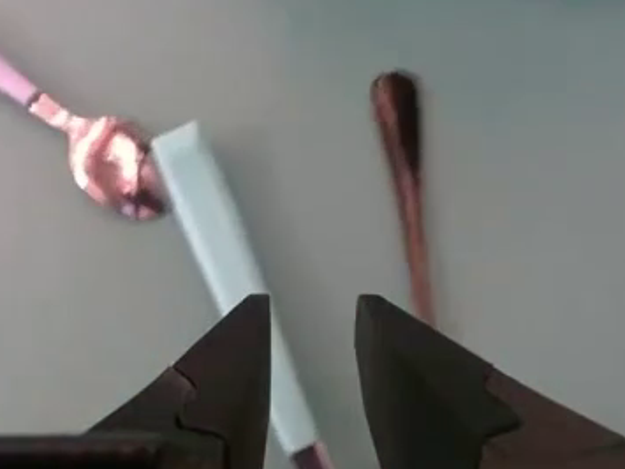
Question: To pan the camera from the dark spoon handle located at [402, 187] toward the mint-handled spoon located at [224, 256], which way should it not turn, left or right?
Answer: right

Question: In a horizontally mirrored copy of this shot, the dark spoon handle located at [402, 187] sits on which side of the mint-handled spoon located at [224, 256], left or right?
Answer: left

